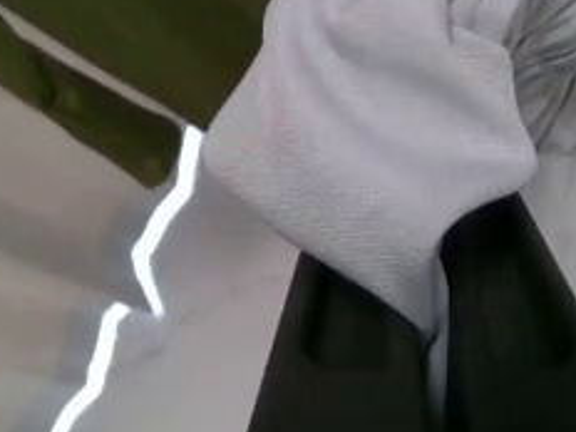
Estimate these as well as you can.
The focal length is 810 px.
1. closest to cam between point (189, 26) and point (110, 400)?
Point (189, 26).
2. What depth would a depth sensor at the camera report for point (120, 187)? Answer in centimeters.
160 centimeters.
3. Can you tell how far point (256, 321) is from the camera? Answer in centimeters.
146 centimeters.
